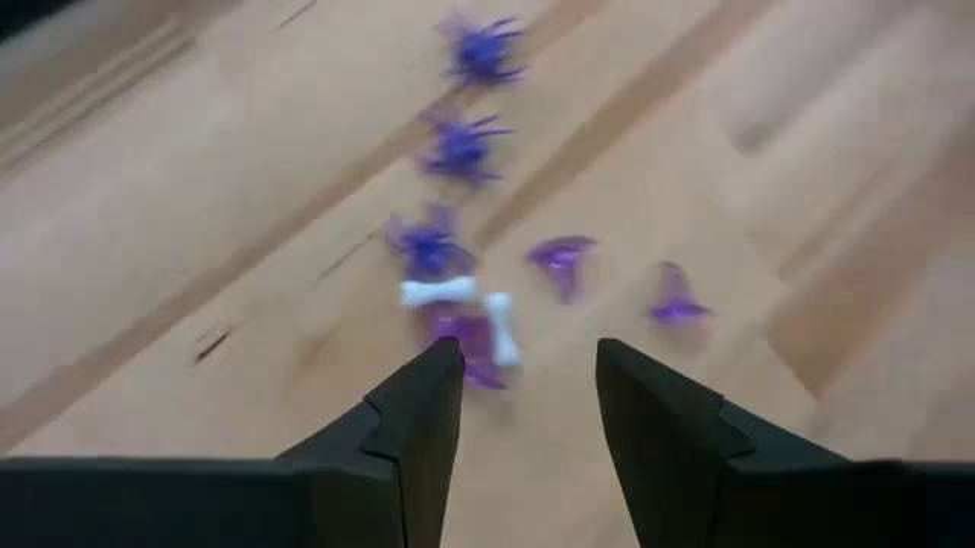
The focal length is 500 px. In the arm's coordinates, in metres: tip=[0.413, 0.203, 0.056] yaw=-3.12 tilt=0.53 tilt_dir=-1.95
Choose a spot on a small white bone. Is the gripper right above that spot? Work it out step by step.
Small white bone: at (454, 289)
Spot straight below the gripper: (481, 357)
Offset right in the image ≈ -0.010 m
Offset up in the image ≈ 0.022 m
Image right, in the arm's axes = (cos(yaw), sin(yaw)) = (cos(-3.12), sin(-3.12)) = (-1.000, -0.022)
Image up, in the arm's axes = (-sin(yaw), cos(yaw)) = (0.022, -1.000)
Move = offset right × image right + offset up × image up = -0.010 × (-1.000, -0.022) + 0.022 × (0.022, -1.000) = (0.010, -0.022) m
New position = tip + move = (0.413, 0.203) + (0.010, -0.022) = (0.423, 0.181) m
Distance to move = √(0.010² + (-0.022)²) = 0.024 m
Lined up (within 0.02 m)? 0.024 ≥ 0.02, so no
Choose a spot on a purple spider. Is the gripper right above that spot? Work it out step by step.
Purple spider: at (424, 242)
Spot straight below the gripper: (481, 357)
Offset right in the image ≈ -0.020 m
Offset up in the image ≈ 0.038 m
Image right, in the arm's axes = (cos(yaw), sin(yaw)) = (cos(-3.12), sin(-3.12)) = (-1.000, -0.022)
Image up, in the arm's axes = (-sin(yaw), cos(yaw)) = (0.022, -1.000)
Move = offset right × image right + offset up × image up = -0.020 × (-1.000, -0.022) + 0.038 × (0.022, -1.000) = (0.021, -0.038) m
New position = tip + move = (0.413, 0.203) + (0.021, -0.038) = (0.434, 0.165) m
Distance to move = √(0.021² + (-0.038)²) = 0.043 m
Lined up (within 0.02 m)? 0.043 ≥ 0.02, so no
